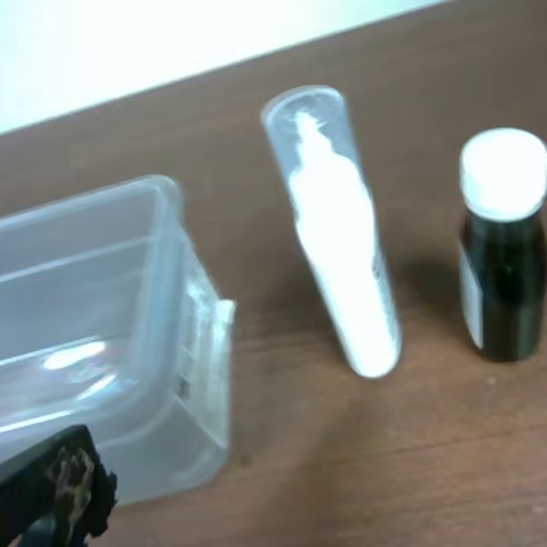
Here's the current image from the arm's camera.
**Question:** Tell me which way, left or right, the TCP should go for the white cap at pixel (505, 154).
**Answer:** To reach the white cap at pixel (505, 154), the hand has to go right.

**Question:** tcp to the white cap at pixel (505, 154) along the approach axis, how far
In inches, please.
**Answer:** Looking down the gripper's axis, the fingertips are behind the white cap at pixel (505, 154) by 4.4 inches.

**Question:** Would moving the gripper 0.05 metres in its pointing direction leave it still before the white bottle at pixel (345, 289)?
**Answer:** Yes

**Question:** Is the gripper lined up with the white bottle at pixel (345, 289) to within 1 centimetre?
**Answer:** No

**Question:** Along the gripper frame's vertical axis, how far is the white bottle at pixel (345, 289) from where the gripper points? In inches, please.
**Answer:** For the arm to point straight at the white bottle at pixel (345, 289), its up/down shift in gripper coordinates is 0.9 inches down.

